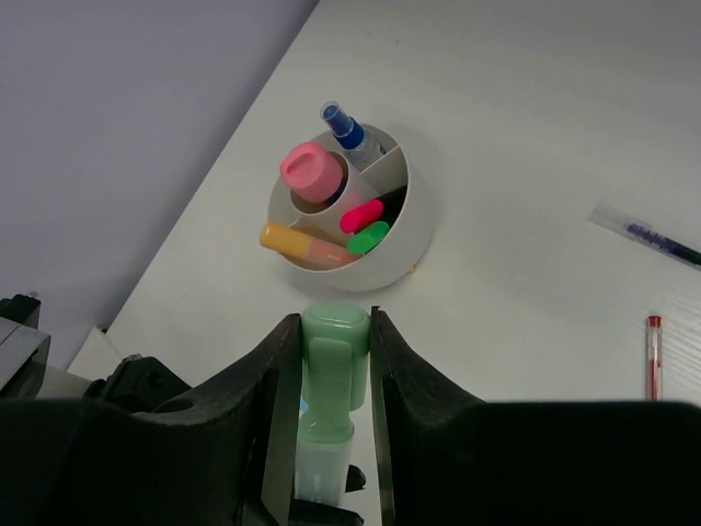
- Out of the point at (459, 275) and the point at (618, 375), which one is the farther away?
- the point at (459, 275)
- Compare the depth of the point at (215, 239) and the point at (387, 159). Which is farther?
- the point at (215, 239)
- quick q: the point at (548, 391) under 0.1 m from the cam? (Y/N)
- N
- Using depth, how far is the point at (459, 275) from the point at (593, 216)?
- around 0.124 m
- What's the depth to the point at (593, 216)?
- around 0.368 m
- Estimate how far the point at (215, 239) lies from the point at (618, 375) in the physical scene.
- around 0.481 m
